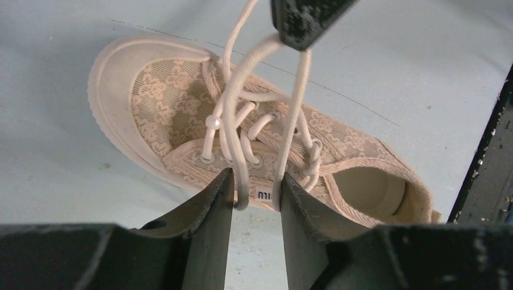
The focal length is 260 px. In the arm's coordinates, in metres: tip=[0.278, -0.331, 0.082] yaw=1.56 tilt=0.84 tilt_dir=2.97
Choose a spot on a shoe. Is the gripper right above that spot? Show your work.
Shoe: pixel (157, 84)
Where the gripper would land: (250, 172)
Offset right in the picture ~ -0.057 m
Offset up in the picture ~ 0.055 m
Picture right, in the arm's axes = (cos(yaw), sin(yaw)) = (cos(1.56), sin(1.56)) = (0.011, 1.000)
Picture up, in the arm's axes = (-sin(yaw), cos(yaw)) = (-1.000, 0.011)
Move = offset right * picture right + offset up * picture up = -0.057 * (0.011, 1.000) + 0.055 * (-1.000, 0.011) = (-0.056, -0.056) m
Goal = tip + move = (0.278, -0.331) + (-0.056, -0.056) = (0.222, -0.387) m
Distance to move = sqrt((-0.056)**2 + (-0.056)**2) = 0.079 m
Lined up (within 0.02 m)? 0.079 >= 0.02, so no
